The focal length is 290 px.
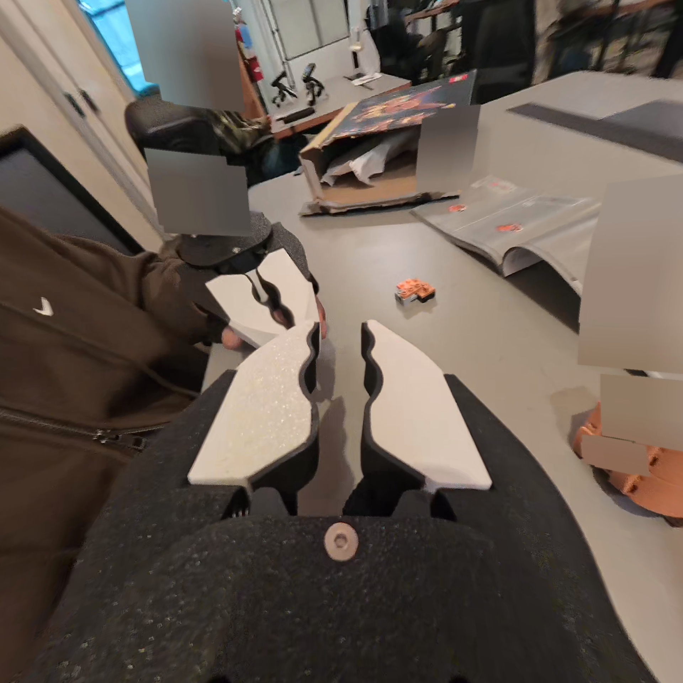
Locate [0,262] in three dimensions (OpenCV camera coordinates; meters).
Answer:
(-0.298, -0.069, 0.250)

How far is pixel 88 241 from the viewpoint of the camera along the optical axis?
14.07 inches

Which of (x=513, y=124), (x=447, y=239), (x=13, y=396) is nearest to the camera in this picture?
(x=13, y=396)

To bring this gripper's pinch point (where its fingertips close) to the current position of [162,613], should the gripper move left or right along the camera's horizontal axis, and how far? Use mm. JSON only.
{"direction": "left", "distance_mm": 26}

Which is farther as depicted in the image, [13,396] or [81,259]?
[81,259]

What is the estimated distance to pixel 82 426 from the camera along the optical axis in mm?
226

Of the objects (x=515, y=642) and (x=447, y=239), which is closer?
(x=515, y=642)

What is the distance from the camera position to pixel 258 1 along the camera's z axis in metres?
3.990

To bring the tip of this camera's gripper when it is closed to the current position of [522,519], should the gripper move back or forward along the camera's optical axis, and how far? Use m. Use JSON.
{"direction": "back", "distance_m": 0.087}

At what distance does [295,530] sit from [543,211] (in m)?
0.386

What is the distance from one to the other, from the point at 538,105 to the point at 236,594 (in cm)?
80.0

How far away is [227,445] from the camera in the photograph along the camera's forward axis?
0.230 ft

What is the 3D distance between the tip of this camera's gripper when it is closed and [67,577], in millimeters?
241

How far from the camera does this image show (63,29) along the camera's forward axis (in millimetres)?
2399

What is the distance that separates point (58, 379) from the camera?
0.754 ft

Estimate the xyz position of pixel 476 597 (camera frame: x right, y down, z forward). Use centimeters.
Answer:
(2.1, 3.9, 4.4)

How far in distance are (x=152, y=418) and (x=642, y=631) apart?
34.5cm

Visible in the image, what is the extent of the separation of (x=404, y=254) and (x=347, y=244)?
0.089m

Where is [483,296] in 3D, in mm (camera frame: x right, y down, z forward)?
(136, -44, 275)

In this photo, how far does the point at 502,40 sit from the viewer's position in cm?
160.1

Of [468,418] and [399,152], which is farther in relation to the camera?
[399,152]

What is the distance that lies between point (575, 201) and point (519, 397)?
0.797 ft

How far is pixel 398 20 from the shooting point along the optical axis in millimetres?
2960

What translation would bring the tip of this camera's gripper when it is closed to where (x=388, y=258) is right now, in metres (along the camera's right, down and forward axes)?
(0.059, -0.094, 0.210)

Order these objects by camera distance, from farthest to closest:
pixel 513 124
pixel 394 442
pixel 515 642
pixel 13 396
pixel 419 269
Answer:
pixel 513 124
pixel 419 269
pixel 13 396
pixel 394 442
pixel 515 642

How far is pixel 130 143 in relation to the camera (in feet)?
9.313

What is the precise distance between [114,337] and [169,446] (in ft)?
0.963
